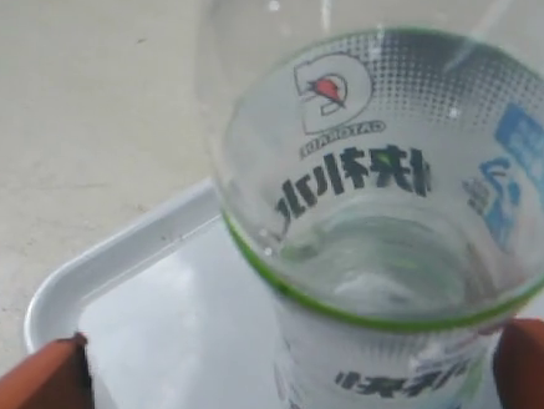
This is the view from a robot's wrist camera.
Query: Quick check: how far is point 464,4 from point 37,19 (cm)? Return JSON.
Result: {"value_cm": 24.9}
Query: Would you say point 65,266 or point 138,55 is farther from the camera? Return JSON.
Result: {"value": "point 138,55"}
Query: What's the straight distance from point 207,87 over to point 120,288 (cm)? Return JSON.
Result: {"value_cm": 12.2}
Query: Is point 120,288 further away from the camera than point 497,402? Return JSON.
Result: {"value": true}
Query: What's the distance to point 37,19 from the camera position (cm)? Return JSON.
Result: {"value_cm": 37.1}
